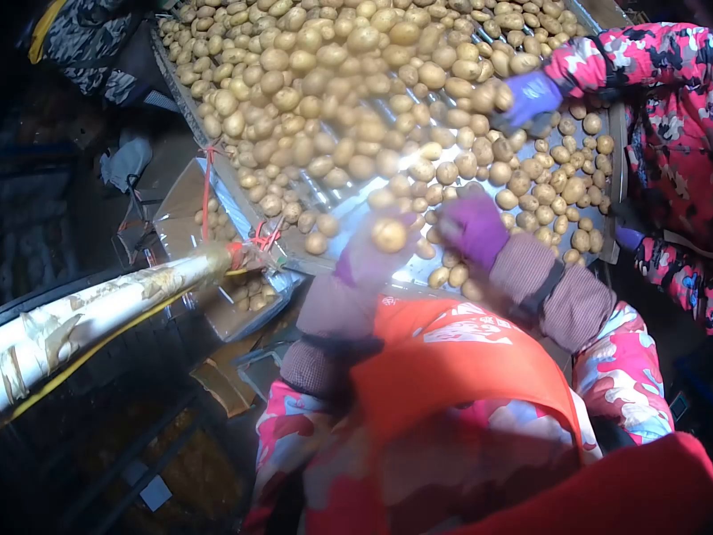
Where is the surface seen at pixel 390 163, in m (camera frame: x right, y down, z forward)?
(0.061, -0.190, 0.473)

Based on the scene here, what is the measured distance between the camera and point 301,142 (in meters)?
0.488

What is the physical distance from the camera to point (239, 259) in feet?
1.352

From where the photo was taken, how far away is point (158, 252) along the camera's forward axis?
0.805 meters

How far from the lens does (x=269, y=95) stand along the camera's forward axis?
424 mm

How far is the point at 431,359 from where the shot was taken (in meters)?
0.193

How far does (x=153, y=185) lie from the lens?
4.398 ft

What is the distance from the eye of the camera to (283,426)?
0.295 meters

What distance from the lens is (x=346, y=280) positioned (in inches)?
14.98

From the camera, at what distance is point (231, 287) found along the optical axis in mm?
695

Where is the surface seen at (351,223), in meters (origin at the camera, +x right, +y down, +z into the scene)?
(-0.009, -0.087, 0.540)

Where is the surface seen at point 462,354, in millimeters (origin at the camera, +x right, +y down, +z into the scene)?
(82, 68, 196)
